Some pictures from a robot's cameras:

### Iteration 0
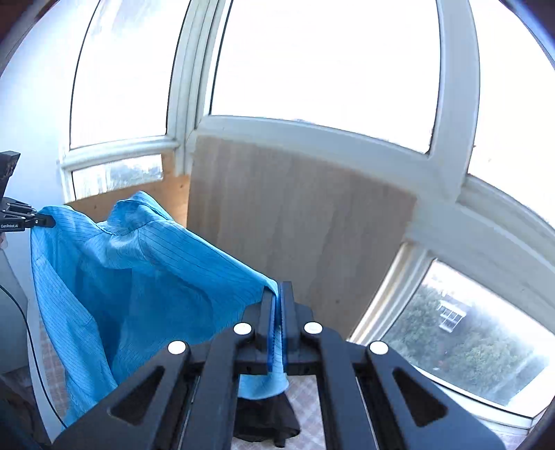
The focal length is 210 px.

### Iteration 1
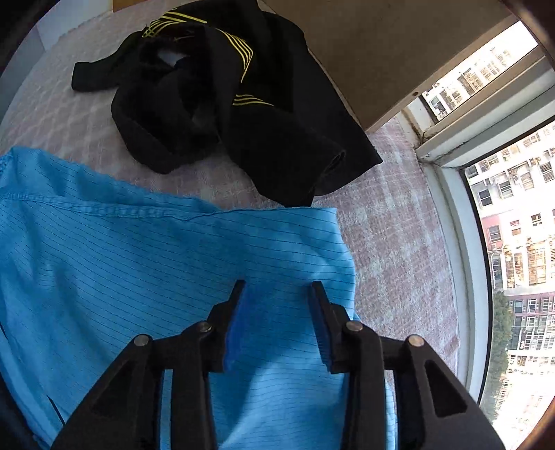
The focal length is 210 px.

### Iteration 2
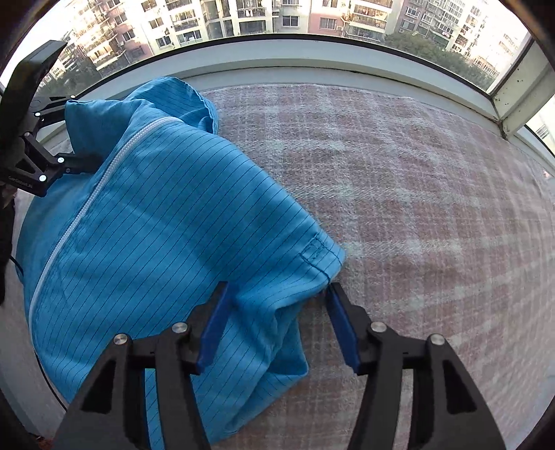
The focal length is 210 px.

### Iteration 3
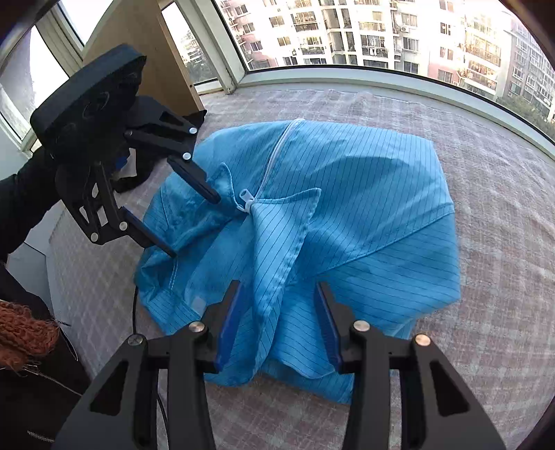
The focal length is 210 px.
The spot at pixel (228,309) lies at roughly 9.0 centimetres from the camera.
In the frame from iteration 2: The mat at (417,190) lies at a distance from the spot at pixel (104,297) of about 26.3 centimetres.
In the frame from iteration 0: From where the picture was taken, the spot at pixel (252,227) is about 44.1 centimetres away.
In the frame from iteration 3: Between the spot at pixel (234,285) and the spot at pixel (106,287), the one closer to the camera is the spot at pixel (234,285).
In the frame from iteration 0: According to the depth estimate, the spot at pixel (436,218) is 25.6 centimetres from the camera.
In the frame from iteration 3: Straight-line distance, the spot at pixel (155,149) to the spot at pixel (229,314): 15.2 centimetres.
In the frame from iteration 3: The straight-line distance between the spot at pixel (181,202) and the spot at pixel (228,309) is 19.2 centimetres.
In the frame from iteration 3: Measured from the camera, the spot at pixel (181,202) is 24.1 centimetres away.
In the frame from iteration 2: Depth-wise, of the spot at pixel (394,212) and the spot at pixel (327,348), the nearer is the spot at pixel (327,348).
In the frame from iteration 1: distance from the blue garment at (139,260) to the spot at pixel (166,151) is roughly 8.4 centimetres
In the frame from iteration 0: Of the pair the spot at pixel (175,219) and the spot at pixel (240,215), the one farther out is the spot at pixel (175,219).
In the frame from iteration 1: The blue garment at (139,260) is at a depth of 12.3 centimetres.
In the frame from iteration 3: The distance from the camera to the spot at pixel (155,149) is 15.4 centimetres.
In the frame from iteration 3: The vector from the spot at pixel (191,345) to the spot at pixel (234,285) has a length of 4.8 centimetres.
